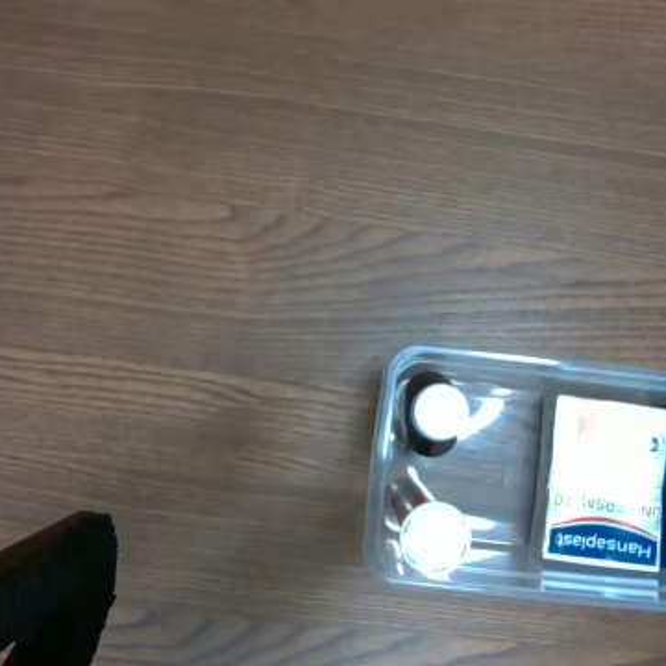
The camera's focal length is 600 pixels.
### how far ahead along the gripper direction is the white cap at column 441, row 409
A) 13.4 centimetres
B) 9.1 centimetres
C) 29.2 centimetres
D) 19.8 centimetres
D

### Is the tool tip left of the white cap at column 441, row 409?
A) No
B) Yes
B

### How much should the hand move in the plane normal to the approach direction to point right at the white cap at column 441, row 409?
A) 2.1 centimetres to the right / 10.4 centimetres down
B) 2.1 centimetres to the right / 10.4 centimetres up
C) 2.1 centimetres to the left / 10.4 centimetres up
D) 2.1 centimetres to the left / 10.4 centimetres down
A

